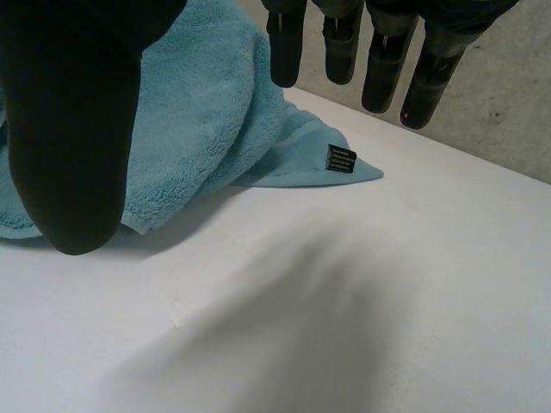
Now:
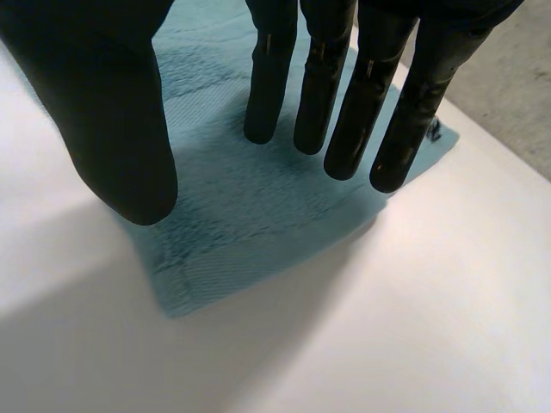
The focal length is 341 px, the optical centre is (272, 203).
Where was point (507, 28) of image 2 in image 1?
out of view
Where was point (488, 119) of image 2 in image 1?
out of view
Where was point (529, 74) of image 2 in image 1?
out of view
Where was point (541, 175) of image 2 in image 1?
out of view
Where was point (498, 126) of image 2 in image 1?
out of view
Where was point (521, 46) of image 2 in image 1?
out of view
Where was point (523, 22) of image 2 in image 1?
out of view
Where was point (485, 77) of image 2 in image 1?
out of view
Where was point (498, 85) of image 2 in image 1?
out of view
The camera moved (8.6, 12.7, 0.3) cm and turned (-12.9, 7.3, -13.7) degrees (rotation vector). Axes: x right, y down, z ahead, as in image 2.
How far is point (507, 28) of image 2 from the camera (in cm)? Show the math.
In image 1: out of view, so can't triangulate
Estimated depth ≈ 52.5 cm
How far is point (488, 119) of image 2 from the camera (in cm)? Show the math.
In image 1: out of view, so can't triangulate
Estimated depth ≈ 57.7 cm
